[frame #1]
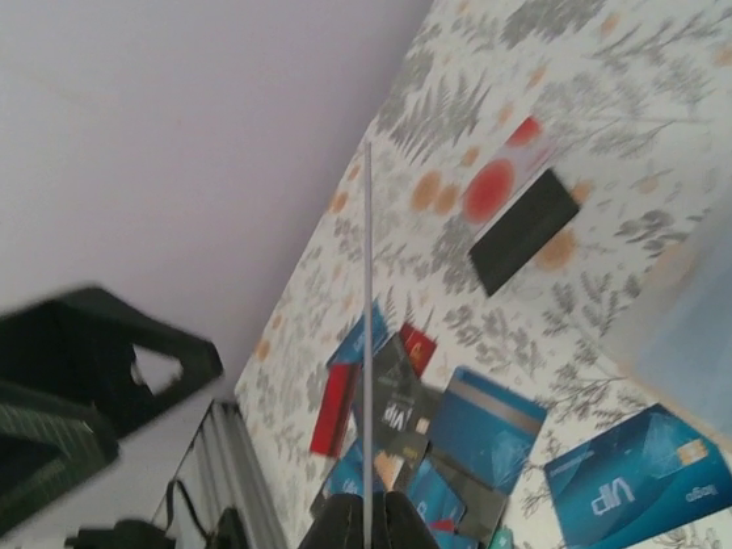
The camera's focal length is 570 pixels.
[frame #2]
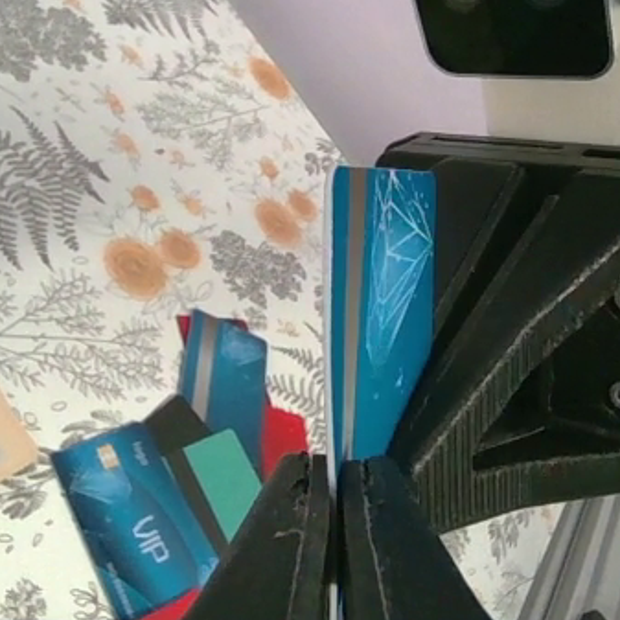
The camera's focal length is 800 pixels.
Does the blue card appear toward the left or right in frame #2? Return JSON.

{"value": "left"}

